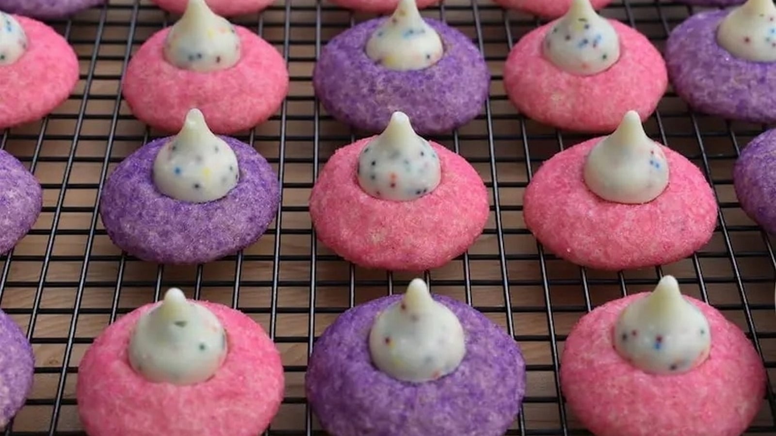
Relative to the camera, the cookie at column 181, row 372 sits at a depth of 35 cm.
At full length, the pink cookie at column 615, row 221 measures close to 5 cm.
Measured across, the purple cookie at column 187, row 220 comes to 4 cm.
